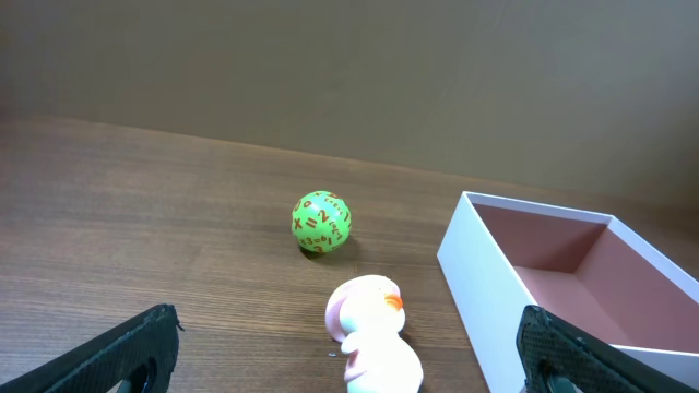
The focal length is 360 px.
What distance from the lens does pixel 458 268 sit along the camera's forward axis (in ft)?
1.19

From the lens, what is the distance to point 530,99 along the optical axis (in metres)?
0.60

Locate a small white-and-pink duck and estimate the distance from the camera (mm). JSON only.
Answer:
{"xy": [371, 334], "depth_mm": 254}

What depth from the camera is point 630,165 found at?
69.2 centimetres

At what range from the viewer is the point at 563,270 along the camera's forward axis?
0.45 m

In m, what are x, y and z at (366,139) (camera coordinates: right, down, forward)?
(0.026, -0.099, 0.608)

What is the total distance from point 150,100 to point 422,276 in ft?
1.57

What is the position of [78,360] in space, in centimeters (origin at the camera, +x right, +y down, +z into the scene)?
(-4.9, 3.0, 6.3)

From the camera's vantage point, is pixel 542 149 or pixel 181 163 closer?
pixel 181 163

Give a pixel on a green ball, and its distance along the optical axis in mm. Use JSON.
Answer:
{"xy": [322, 222], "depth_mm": 352}

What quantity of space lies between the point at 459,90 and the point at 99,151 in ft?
1.76

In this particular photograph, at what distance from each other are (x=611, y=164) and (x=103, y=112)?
905 millimetres

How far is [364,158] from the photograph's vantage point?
0.63 metres

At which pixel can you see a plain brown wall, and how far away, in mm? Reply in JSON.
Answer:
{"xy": [350, 66], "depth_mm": 541}

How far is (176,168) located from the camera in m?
0.47

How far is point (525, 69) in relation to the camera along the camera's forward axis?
0.57 meters

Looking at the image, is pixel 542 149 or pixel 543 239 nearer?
pixel 543 239

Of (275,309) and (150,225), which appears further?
(150,225)

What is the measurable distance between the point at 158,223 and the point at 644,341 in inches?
20.05

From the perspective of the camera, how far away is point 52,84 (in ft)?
1.69
